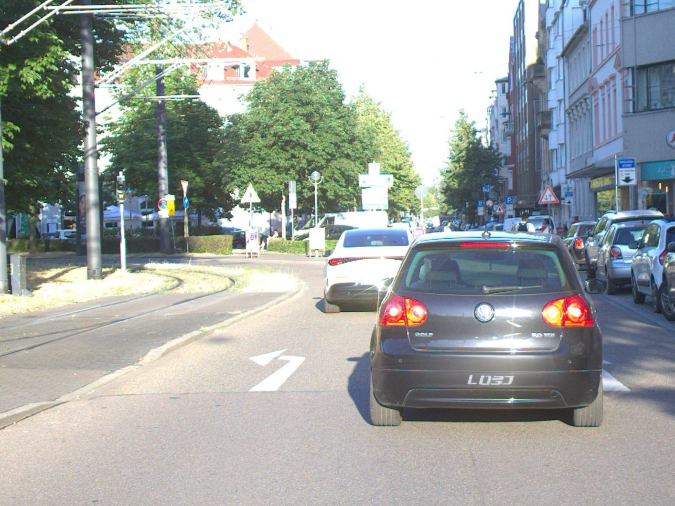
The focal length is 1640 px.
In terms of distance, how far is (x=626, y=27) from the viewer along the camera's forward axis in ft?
245

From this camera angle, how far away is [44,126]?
1704 inches

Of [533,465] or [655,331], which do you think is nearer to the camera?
[533,465]

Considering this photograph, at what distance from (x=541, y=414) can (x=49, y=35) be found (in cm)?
2692

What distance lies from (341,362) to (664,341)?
5453mm

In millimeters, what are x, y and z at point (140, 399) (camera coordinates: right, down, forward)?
(-1766, 1307, 14722)

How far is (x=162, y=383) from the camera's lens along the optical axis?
16274 mm

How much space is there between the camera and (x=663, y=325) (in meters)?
24.7

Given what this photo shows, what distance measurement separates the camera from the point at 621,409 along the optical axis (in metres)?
13.6

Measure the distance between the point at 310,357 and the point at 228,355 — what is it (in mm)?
1066

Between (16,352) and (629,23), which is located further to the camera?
(629,23)

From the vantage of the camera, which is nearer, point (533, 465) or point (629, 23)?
point (533, 465)

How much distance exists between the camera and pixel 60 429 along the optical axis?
494 inches

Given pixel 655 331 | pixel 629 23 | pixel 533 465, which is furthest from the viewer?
pixel 629 23

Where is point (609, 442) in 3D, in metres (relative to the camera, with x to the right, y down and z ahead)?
(1.91, 1.33, 11.48)

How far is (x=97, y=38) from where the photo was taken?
140ft

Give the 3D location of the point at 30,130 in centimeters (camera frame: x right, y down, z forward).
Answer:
(-714, -283, 3816)

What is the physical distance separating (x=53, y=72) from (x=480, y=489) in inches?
1165

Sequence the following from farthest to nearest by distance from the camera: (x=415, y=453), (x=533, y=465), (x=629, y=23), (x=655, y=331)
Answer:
(x=629, y=23)
(x=655, y=331)
(x=415, y=453)
(x=533, y=465)

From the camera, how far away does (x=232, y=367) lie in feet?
58.8

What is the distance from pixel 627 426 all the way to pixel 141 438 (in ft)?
12.0

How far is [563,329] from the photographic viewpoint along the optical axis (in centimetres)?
1144

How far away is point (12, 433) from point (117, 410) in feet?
5.42
